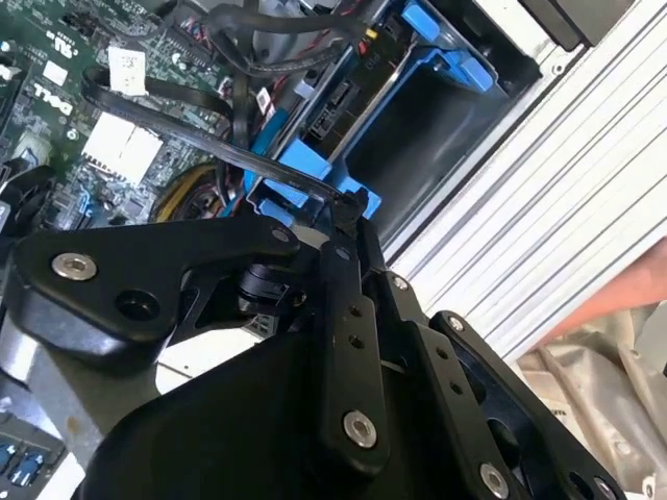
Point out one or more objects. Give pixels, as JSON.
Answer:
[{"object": "blue carrier", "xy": [302, 167]}, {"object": "black disk wire", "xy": [208, 145]}]

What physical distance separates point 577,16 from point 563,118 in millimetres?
220

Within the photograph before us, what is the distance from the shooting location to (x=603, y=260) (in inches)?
16.34

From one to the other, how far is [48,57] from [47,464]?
11.40 inches

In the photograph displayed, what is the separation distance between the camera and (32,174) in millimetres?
272

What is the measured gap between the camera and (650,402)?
587mm

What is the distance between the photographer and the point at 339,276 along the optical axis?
0.108m

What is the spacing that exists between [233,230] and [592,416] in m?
0.671

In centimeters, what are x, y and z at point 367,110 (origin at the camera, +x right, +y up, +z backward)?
(1.6, 6.3, -18.6)

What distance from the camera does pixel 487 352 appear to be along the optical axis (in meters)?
0.109

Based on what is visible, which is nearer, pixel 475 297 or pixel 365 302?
pixel 365 302

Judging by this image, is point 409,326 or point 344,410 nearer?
point 344,410

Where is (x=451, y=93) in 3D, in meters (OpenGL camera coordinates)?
(0.071, 0.093, -0.245)

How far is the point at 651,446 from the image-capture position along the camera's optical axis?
0.537m

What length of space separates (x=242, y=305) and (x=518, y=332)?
421 millimetres

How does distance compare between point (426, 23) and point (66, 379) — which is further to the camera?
point (426, 23)

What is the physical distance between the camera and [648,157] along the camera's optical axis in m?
0.366

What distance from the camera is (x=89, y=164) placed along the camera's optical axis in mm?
305
